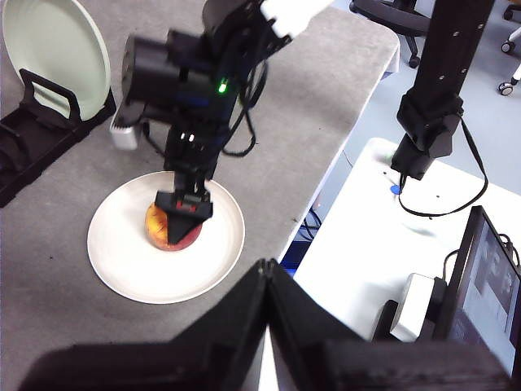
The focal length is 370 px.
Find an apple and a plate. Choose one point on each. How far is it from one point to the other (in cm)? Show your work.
Apple: at (163, 232), depth ≈ 47.0 cm
Plate: at (123, 270), depth ≈ 47.5 cm
Offset across the image ≈ 7.1 cm
Depth offset = 47.5 - 47.0 = 0.5 cm
Distance = √(offset across the image² + depth offset²) = √(7.1² + 0.5²) = 7.1 cm
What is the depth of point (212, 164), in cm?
42.8
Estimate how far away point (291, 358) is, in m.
0.081
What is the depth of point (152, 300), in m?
0.452
